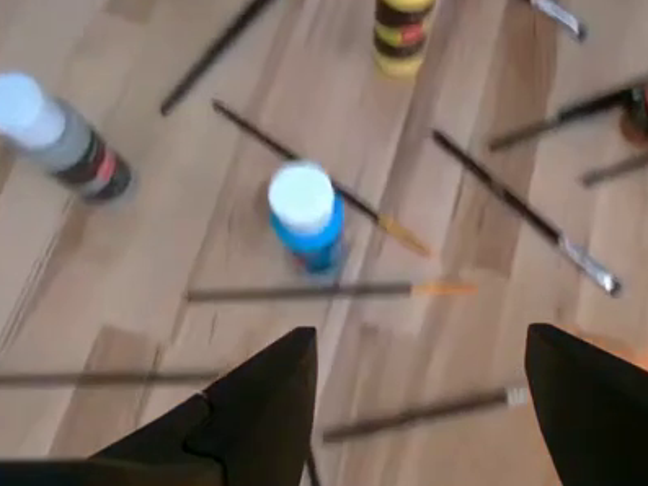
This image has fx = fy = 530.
* **the spot at [155, 392] observed depth:** 0.30 m
* **the spot at [604, 165] camera depth:** 0.32 m
* **the spot at [335, 105] range from camera:** 0.34 m
* **the spot at [177, 273] camera range:** 0.32 m
* **estimated depth of the spot at [542, 271]:** 0.31 m
* **estimated depth of the spot at [95, 227]:** 0.33 m
* **the spot at [183, 243] depth estimate:** 0.32 m
